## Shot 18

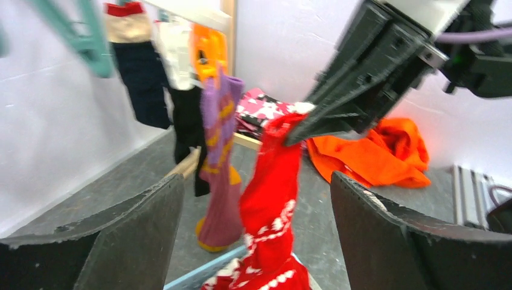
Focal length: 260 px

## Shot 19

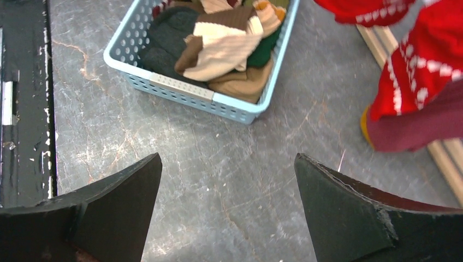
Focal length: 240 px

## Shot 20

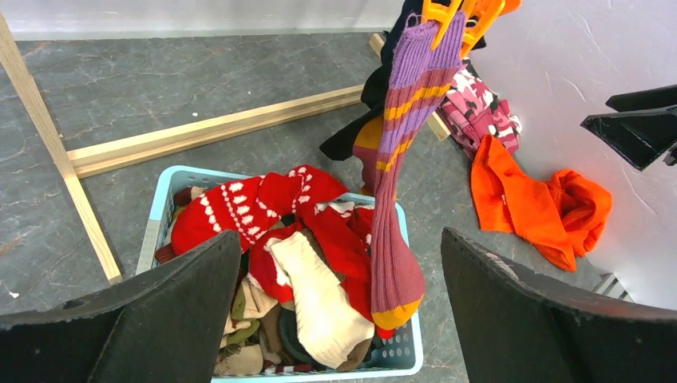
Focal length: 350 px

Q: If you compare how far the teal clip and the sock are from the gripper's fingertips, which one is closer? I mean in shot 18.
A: The teal clip.
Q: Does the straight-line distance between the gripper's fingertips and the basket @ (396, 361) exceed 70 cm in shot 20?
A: No.
